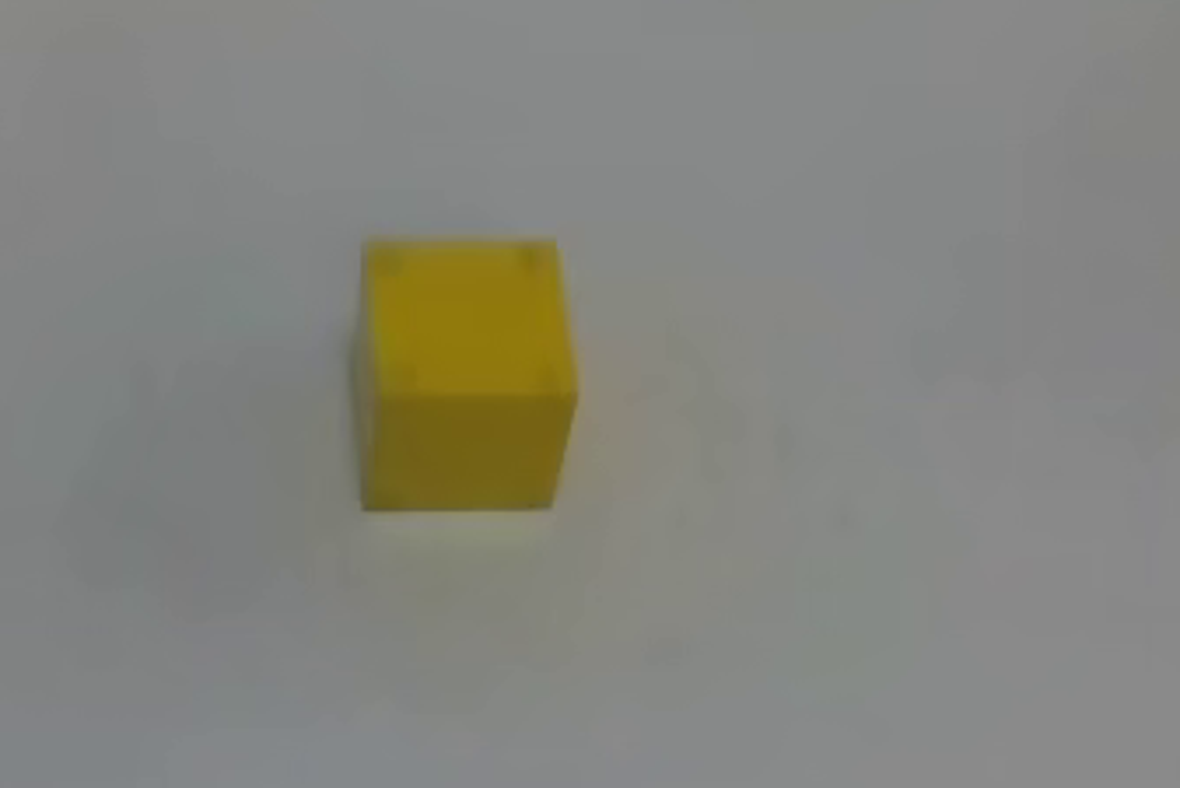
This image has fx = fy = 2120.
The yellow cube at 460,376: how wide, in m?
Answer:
0.043
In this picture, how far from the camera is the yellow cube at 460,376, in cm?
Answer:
41.2
